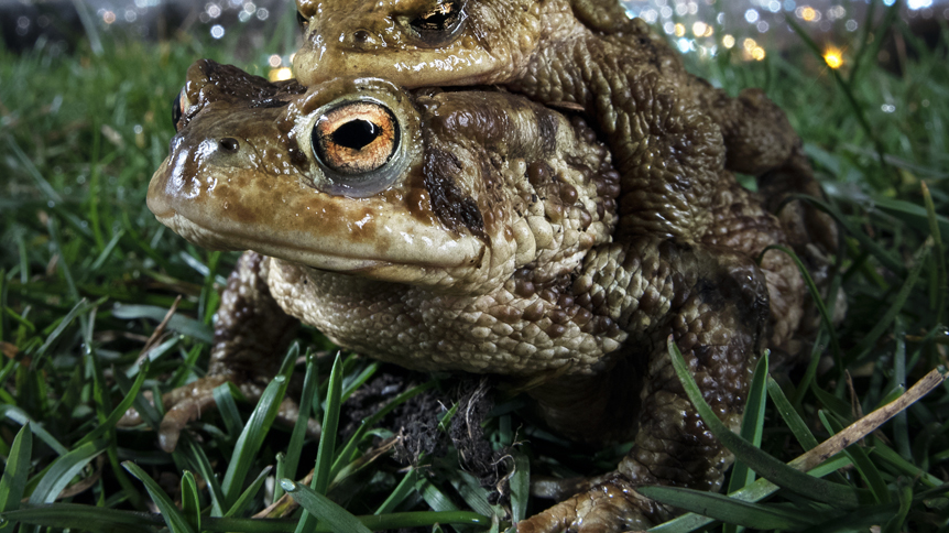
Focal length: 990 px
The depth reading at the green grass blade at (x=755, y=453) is 0.10 m.
